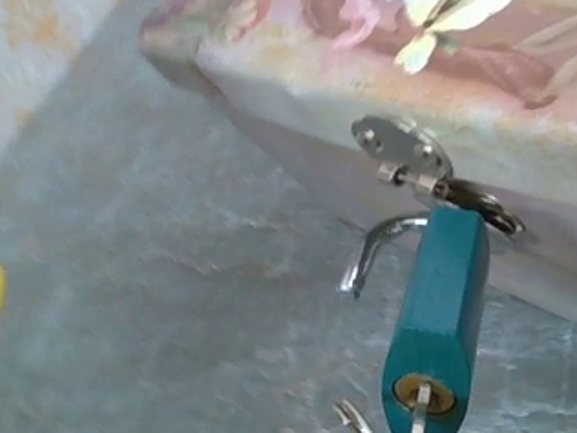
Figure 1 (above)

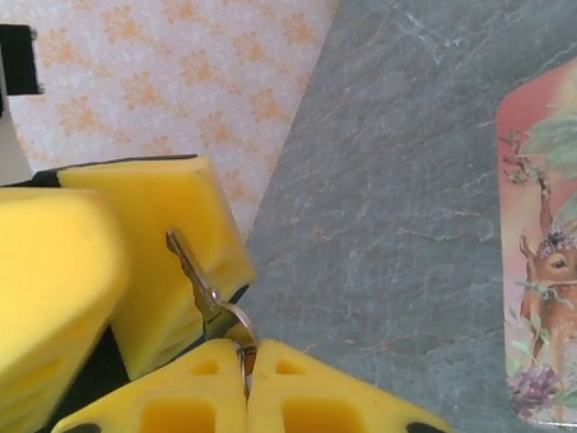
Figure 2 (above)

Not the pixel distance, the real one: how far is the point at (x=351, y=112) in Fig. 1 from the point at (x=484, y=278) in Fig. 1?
approximately 1.4 inches
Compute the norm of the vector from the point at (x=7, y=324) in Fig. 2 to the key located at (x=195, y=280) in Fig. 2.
approximately 1.5 inches
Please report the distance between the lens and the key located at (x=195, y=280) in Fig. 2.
approximately 3.9 inches
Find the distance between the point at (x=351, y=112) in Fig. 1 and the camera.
approximately 4.6 inches
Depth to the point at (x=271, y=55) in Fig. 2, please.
approximately 30.7 inches
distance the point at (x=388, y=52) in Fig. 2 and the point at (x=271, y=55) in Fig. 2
approximately 9.9 inches
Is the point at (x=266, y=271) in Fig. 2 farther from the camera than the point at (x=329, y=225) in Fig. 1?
yes
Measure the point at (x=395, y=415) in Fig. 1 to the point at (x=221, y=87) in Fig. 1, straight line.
approximately 3.8 inches
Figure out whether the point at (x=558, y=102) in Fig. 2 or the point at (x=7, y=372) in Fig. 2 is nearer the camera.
the point at (x=7, y=372) in Fig. 2
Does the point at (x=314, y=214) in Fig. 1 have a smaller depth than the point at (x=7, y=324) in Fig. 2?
no
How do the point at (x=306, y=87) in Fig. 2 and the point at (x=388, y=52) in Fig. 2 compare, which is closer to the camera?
the point at (x=388, y=52) in Fig. 2
